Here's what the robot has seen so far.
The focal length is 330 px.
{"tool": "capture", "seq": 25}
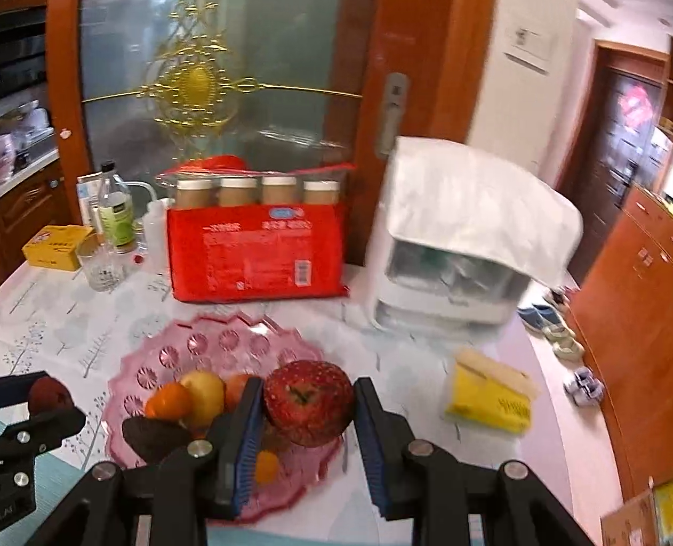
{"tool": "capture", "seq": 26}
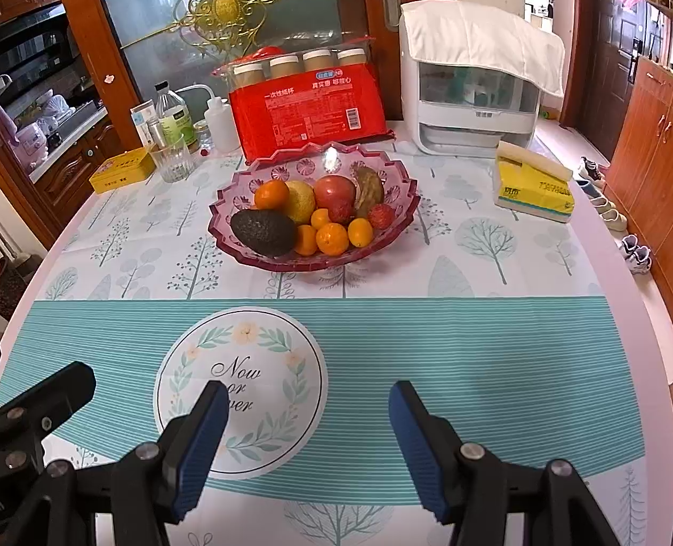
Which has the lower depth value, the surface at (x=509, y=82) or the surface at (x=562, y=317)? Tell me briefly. The surface at (x=562, y=317), by the look of it.
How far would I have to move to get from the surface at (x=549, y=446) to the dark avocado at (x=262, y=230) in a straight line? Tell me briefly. Best guess: 39.4 cm.
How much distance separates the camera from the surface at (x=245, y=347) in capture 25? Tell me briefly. Maybe 41.2 cm.
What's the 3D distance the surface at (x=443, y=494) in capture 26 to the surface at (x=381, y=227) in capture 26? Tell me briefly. roughly 34.2 cm
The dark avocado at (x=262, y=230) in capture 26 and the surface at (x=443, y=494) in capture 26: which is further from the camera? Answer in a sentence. The farther one is the dark avocado at (x=262, y=230) in capture 26.
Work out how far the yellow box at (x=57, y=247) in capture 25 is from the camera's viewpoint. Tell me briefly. 49.7 cm, roughly.
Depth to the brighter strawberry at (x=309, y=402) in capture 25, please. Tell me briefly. Somewhere near 9.9 cm.
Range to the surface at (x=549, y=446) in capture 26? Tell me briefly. 24.4 cm.
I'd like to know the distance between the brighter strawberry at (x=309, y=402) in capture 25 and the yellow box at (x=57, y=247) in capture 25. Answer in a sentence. I'd say 70.6 cm.
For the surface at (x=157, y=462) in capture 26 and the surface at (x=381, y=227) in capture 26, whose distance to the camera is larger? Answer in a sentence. I think the surface at (x=381, y=227) in capture 26.
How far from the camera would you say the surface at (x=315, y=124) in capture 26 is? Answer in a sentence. It's about 56.5 cm away.
